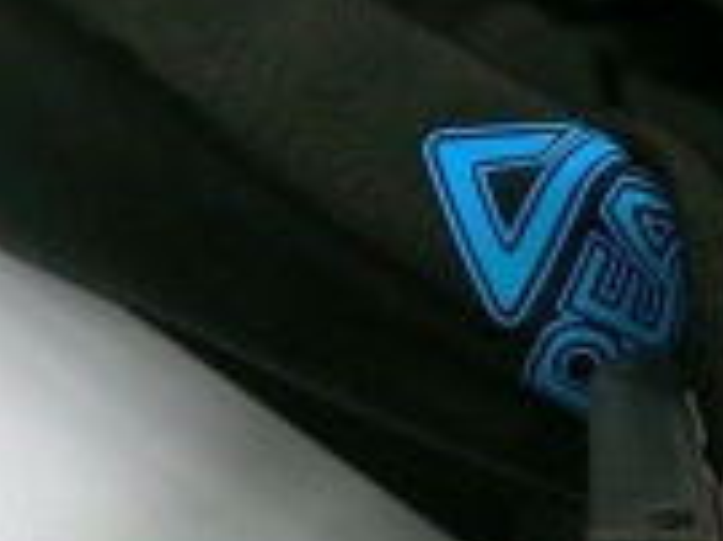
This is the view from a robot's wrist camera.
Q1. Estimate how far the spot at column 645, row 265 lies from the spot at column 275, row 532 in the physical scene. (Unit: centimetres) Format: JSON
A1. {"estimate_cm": 8.6}

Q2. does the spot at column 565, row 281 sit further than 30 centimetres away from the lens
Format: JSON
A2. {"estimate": false}

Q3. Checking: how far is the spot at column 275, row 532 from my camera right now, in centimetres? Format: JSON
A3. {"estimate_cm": 18.2}

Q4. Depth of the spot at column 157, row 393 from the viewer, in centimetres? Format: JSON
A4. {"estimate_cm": 19.7}

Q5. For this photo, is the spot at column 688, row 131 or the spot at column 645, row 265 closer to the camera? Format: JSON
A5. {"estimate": "spot at column 645, row 265"}

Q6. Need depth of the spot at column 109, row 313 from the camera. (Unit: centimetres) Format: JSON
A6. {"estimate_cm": 20.6}

